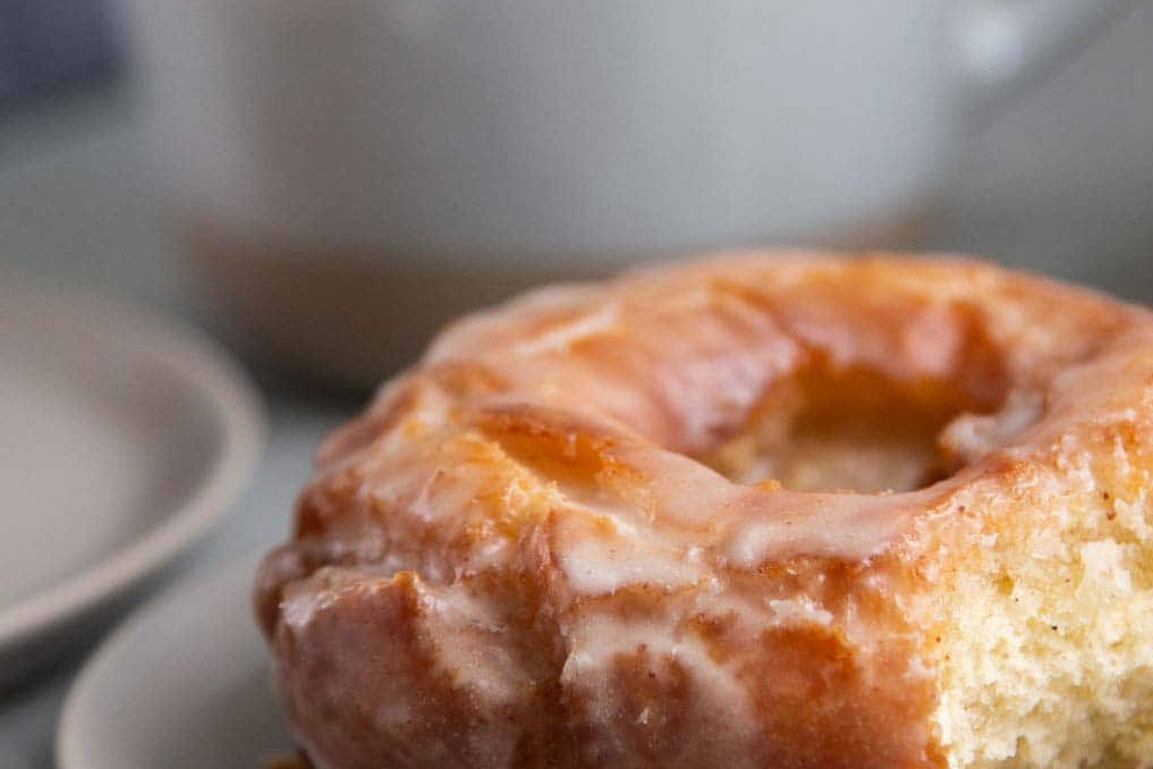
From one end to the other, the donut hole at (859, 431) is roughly 26 millimetres.
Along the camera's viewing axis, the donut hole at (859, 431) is 407 millimetres out.
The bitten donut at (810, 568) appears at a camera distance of 359 millimetres.
